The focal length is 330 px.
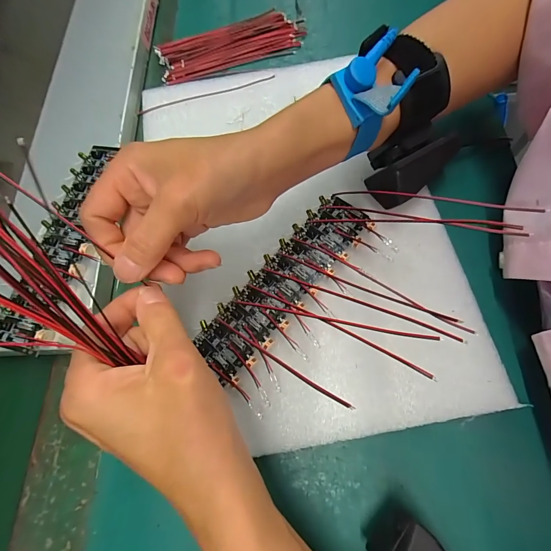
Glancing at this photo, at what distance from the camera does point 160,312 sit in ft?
0.51

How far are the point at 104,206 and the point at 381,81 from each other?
0.561ft

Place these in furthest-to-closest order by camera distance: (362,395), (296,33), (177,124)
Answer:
1. (296,33)
2. (177,124)
3. (362,395)

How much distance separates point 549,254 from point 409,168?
0.309 ft

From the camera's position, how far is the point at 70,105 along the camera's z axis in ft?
1.02

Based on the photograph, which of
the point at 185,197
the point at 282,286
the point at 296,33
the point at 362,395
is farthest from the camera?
the point at 296,33

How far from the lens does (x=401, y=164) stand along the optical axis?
0.21m

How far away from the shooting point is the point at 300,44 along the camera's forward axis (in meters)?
0.34

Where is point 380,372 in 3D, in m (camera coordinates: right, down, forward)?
(0.066, 0.061, 0.207)

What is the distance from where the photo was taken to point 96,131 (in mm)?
327

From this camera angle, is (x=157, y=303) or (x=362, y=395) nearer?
(x=157, y=303)

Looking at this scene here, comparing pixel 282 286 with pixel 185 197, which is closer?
pixel 185 197

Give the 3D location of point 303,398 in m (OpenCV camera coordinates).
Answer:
(0.017, 0.076, 0.202)

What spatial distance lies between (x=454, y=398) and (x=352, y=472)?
0.08 metres

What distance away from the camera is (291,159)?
0.17 metres

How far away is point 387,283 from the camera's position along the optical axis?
0.23 metres

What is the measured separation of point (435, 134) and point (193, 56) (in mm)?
250

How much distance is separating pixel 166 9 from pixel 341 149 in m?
0.34

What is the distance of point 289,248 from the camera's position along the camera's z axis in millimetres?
236

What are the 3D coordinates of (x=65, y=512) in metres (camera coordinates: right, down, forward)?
(-0.126, 0.142, 0.197)

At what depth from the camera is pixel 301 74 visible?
12.06 inches

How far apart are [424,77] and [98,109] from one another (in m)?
0.29

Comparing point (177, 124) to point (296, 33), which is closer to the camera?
point (177, 124)
